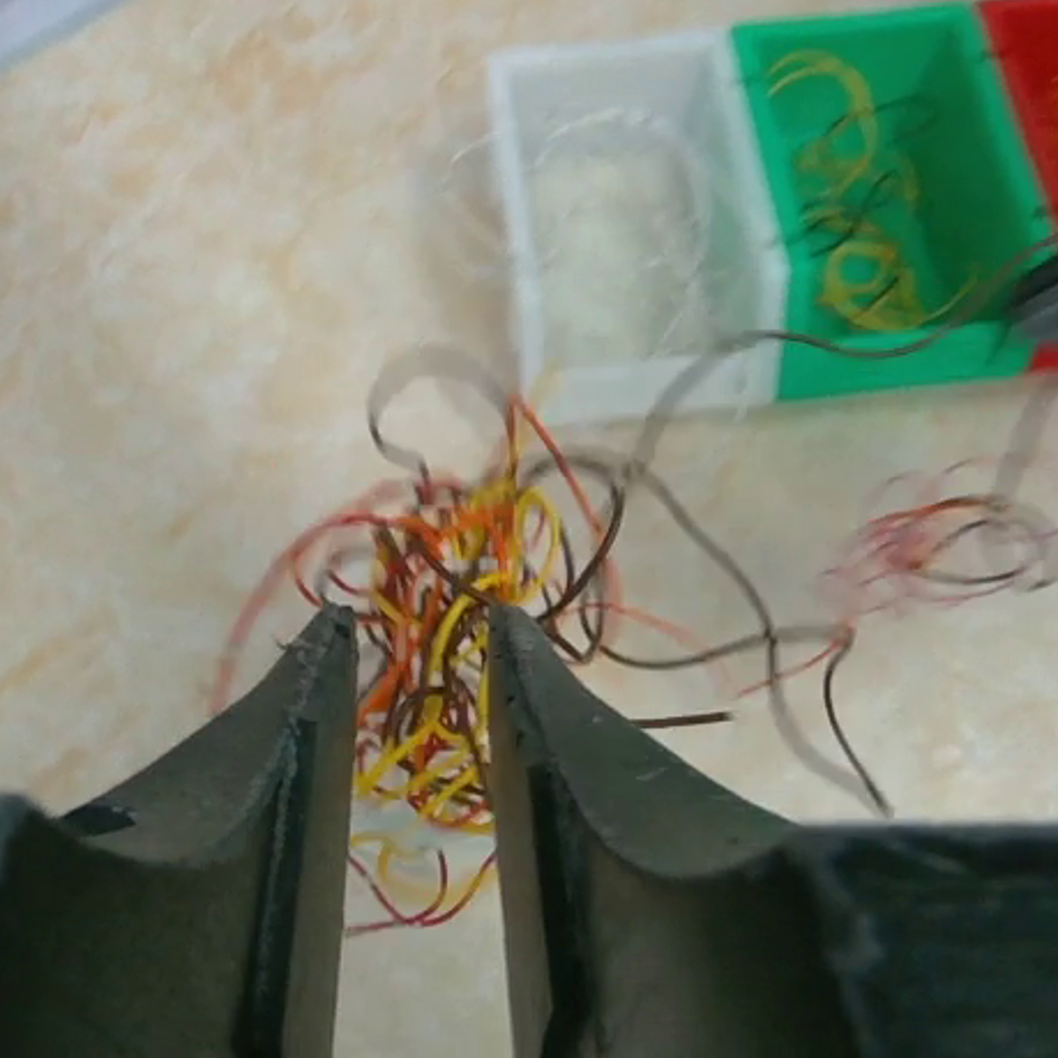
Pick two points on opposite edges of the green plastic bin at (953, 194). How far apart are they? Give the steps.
True size: about 12.0 cm
Opposite edges: (770, 195), (1021, 145)
Size in the image = sqrt((1021 - 770)^2 + (195 - 145)^2) = 256 px
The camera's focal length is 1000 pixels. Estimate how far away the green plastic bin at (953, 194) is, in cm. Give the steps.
Depth = focal length * true size / size in the image = 1000 * 12.0 / 256 = 46.9 cm
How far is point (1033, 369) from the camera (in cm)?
47.4
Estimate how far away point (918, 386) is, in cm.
47.9
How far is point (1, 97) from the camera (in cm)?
58.8
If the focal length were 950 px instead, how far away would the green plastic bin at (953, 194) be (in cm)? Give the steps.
Depth = focal length * true size / size in the image = 950 * 12.0 / 256 = 44.5 cm
